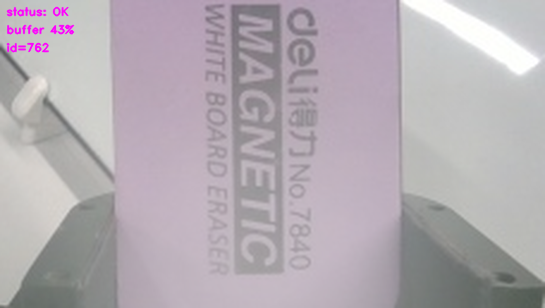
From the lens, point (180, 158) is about 88mm away.
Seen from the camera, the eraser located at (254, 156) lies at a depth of 90mm.
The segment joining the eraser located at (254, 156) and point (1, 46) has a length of 224mm.
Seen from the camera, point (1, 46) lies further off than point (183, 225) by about 170mm.
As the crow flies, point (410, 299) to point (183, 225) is 41mm.
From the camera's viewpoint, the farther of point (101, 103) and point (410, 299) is point (101, 103).
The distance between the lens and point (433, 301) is 84mm.
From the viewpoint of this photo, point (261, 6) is 87mm away.
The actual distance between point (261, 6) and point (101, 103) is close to 158mm.
